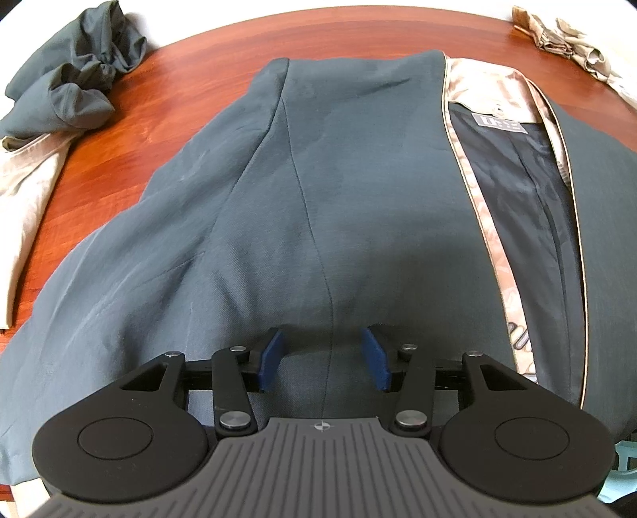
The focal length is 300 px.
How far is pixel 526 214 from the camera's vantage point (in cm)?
19.2

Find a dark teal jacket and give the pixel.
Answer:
(319, 179)

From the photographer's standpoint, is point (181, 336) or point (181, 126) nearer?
point (181, 336)

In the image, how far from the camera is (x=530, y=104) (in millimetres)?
223

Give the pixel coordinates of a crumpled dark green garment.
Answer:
[72,76]

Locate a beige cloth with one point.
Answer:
(24, 191)

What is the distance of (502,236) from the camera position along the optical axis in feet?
0.61

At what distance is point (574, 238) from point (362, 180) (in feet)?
0.60

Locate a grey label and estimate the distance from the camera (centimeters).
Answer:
(500, 124), 23.0 centimeters

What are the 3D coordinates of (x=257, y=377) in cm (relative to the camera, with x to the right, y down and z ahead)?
(-2.3, 3.8, 9.5)

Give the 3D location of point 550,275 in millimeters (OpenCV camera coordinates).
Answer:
(163, 8, 171)

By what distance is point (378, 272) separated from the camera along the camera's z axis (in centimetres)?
18.0

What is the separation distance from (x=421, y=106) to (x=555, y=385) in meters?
0.25

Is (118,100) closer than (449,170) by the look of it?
No

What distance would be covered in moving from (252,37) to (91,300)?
42.8cm

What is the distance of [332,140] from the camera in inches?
8.80

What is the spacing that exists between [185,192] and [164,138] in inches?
4.96

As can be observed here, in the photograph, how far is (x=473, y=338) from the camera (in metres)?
0.16

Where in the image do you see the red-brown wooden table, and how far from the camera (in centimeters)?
(159,100), 30.5 centimeters

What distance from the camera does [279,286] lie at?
17.9 centimetres

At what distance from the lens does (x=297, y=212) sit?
19.9 cm

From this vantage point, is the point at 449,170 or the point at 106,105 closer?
the point at 449,170
